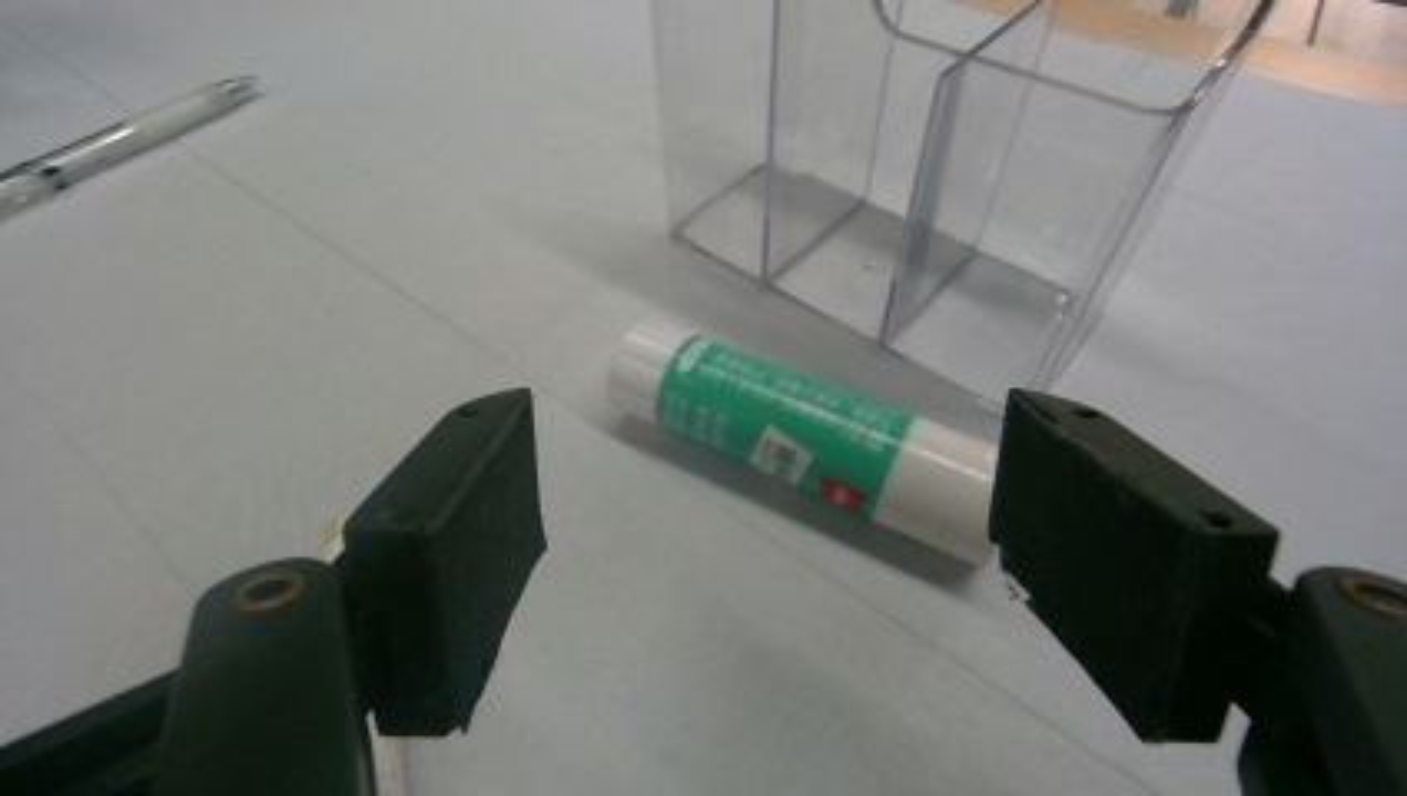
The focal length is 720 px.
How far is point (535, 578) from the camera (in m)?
0.165
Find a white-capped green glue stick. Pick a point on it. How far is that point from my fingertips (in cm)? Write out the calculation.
Where the fingertips would meet: pixel (758, 452), depth ≈ 11.2 cm
White-capped green glue stick: pixel (897, 469), depth ≈ 15.4 cm
Forward = object depth - fingertip depth = 15.4 - 11.2 = 4.2 cm
Right of the fingertips ≈ 3.3 cm
Down from the fingertips ≈ 0.7 cm
Straight-line distance = sqrt(forward^2 + right^2 + down^2) = sqrt(4.2^2 + 3.3^2 + 0.7^2) = 5.4 cm
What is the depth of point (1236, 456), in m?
0.181
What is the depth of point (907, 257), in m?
0.176
